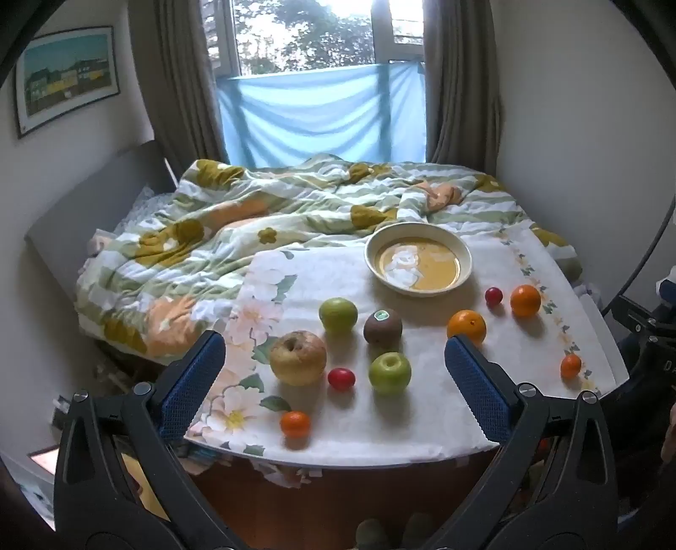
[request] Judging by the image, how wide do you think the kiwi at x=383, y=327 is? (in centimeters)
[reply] 5.1 centimeters
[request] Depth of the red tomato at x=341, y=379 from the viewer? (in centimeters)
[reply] 29.3 centimeters
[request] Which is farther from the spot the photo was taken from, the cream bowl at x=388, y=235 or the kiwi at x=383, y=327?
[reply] The cream bowl
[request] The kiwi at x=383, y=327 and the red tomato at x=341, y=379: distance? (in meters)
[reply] 0.087 meters
